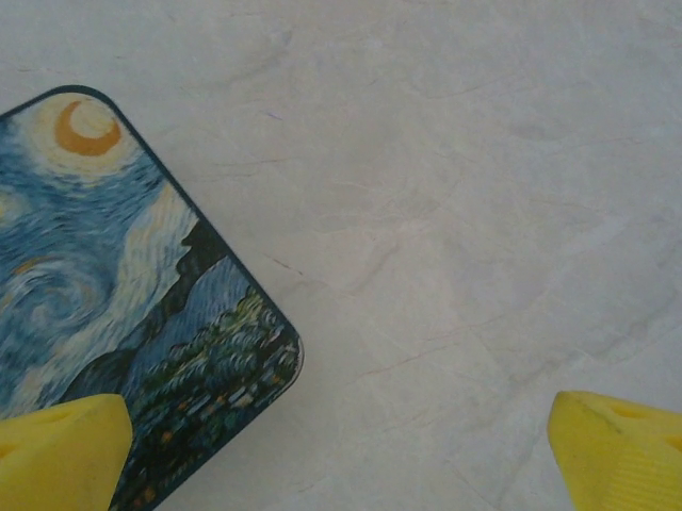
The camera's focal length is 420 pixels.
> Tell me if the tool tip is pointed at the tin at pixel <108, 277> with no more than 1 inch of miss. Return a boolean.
False
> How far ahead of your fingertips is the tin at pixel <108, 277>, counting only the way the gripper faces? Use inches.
2.0 inches.
